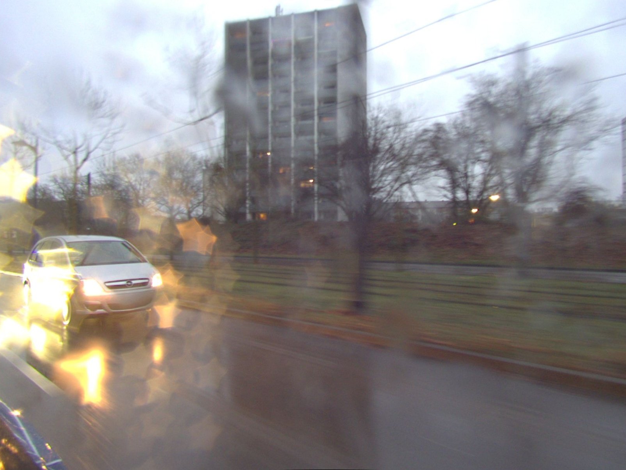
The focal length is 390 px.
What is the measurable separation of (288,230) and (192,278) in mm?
27063

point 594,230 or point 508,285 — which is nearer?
point 508,285

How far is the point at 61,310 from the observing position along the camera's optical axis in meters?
7.52

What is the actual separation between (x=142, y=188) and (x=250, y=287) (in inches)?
1907

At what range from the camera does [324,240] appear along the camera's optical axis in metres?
35.0

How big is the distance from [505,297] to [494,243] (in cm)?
1813

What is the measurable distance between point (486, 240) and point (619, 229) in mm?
7280

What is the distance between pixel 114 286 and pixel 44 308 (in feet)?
6.09

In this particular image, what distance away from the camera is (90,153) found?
16.5 m

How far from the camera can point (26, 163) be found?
2377 centimetres

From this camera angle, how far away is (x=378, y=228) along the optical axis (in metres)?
33.3

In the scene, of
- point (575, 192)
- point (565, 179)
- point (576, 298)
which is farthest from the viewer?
point (575, 192)

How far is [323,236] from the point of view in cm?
3464

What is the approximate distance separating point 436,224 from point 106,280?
86.0 feet

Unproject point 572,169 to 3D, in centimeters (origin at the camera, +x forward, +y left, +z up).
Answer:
(2519, -1733, 423)

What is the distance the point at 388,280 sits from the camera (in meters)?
12.8

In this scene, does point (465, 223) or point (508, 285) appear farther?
point (465, 223)

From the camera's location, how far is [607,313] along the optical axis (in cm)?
655

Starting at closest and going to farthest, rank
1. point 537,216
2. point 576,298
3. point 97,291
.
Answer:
point 97,291, point 576,298, point 537,216

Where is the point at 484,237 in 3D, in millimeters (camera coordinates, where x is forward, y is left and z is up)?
(25926, -11611, -204)

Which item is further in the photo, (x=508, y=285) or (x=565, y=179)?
(x=565, y=179)

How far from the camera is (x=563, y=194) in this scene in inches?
1011

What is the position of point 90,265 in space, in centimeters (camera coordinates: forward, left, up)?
(785, 433, -58)
